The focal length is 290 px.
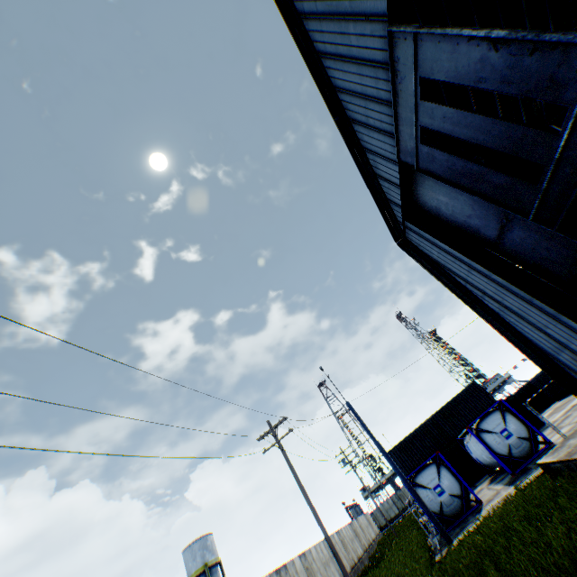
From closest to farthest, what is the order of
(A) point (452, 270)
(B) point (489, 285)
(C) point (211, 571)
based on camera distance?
1. (B) point (489, 285)
2. (A) point (452, 270)
3. (C) point (211, 571)

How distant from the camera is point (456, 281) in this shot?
14.6 m

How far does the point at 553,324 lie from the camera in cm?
1105

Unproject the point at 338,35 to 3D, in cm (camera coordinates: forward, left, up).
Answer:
(1059, -184, 928)

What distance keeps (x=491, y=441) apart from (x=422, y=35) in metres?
20.4

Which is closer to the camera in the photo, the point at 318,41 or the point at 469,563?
the point at 469,563

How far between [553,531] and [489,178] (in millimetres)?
9274

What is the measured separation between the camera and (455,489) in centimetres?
1667

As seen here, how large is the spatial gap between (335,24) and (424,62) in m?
4.21

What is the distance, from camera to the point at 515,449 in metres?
16.6

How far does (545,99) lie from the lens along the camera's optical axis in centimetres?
649

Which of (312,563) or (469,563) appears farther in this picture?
(312,563)

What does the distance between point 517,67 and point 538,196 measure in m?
3.37

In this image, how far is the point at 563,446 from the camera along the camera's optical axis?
11.1m

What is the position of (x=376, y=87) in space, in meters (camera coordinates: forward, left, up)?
(10.68, -3.25, 7.46)

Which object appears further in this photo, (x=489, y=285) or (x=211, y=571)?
(x=211, y=571)

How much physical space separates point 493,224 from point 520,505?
33.1 ft

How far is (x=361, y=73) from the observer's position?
10.9 m

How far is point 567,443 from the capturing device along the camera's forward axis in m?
11.1

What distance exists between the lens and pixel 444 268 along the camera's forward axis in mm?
14914

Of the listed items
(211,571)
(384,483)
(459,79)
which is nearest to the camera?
(459,79)

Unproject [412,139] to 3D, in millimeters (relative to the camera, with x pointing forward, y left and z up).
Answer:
(10664, -4582, 5515)

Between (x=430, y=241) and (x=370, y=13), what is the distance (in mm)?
9369
